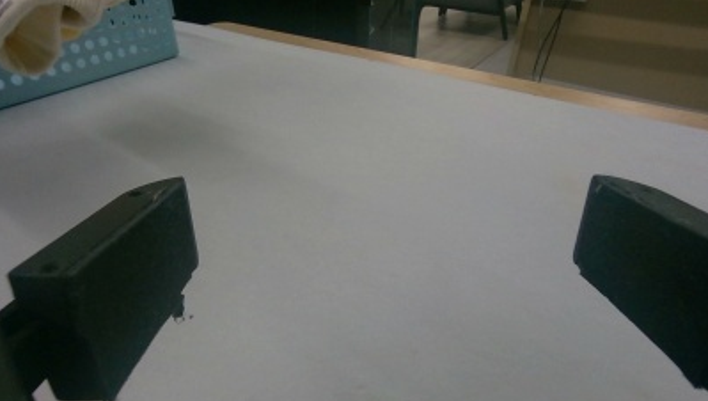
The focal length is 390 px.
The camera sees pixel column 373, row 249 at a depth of 9 in.
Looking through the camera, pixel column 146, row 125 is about 14 in away.
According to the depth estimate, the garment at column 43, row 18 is 11 in from the camera.
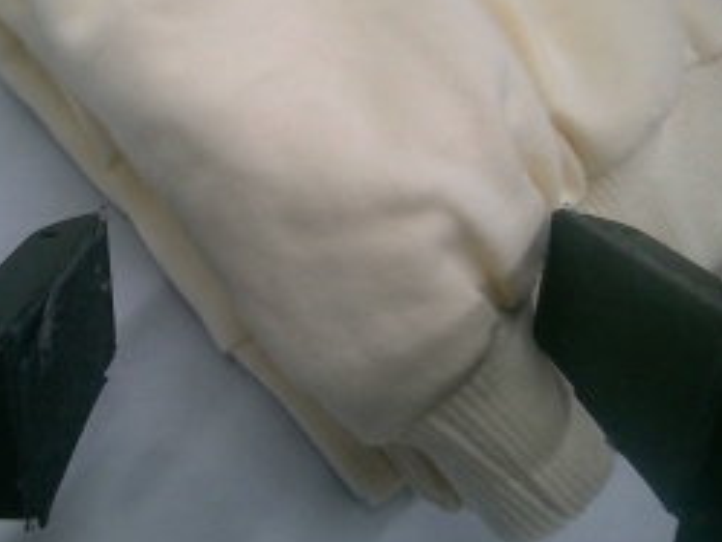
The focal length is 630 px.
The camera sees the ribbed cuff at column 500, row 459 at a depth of 4 in.
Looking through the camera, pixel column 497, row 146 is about 4 in away.
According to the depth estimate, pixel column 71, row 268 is 3 in from the camera.
